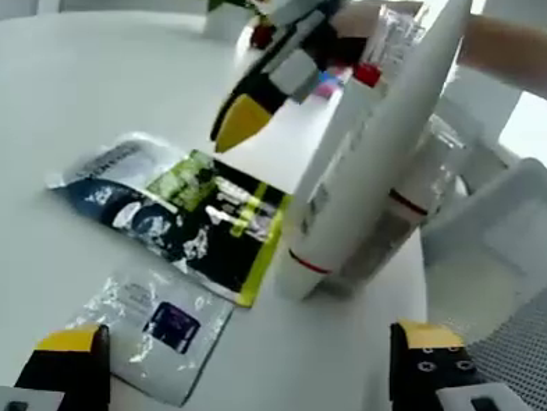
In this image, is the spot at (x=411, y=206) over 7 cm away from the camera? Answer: Yes.
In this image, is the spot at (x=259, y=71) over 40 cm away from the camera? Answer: No.
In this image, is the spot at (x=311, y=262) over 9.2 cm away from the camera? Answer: Yes.
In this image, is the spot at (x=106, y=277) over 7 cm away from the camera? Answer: Yes.
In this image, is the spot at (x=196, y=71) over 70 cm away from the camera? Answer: No.
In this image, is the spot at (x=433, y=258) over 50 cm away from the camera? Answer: No.
